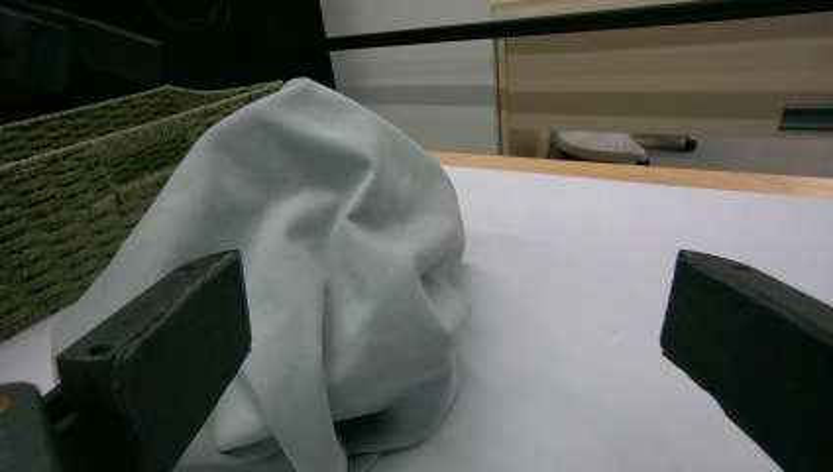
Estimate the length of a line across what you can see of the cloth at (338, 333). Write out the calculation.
True size ≈ 16.5 cm
Endpoints: (160, 197), (443, 414)
Size in the image = √((443 − 160)² + (414 − 197)²) = 357 px
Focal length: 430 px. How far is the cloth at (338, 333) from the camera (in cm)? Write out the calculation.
Distance = focal length × true size / size in the image = 430 × 16.5 / 357 = 19.9 cm
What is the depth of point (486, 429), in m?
0.210
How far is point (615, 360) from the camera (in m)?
0.236
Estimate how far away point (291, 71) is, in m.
1.540
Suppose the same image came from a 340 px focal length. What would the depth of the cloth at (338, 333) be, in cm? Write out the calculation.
Distance = focal length × true size / size in the image = 340 × 16.5 / 357 = 15.7 cm
